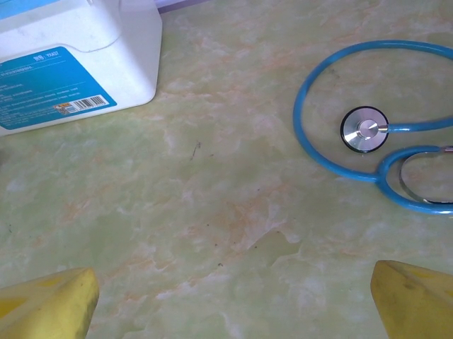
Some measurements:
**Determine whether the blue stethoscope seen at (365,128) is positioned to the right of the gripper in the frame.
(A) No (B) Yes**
(B)

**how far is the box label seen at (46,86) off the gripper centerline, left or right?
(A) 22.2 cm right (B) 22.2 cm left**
(B)

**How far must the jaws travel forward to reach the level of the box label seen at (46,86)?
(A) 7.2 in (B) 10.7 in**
(B)

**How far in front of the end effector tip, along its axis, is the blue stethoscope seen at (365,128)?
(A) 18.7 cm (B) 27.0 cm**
(A)

